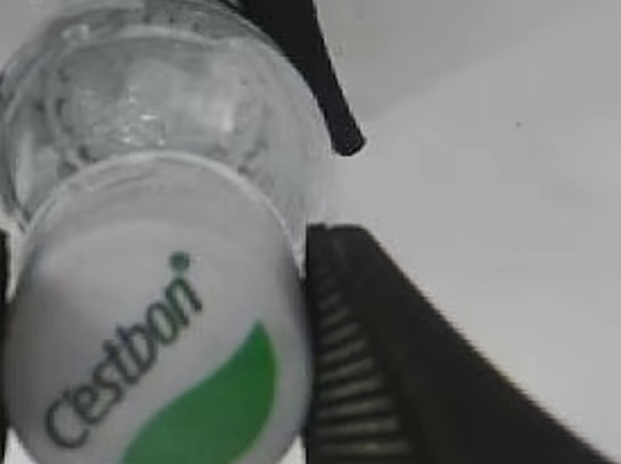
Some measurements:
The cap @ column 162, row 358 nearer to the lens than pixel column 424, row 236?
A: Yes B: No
A
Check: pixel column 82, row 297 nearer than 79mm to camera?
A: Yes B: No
B
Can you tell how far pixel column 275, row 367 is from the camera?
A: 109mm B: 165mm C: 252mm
A
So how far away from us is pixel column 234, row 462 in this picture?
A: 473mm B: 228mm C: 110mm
C
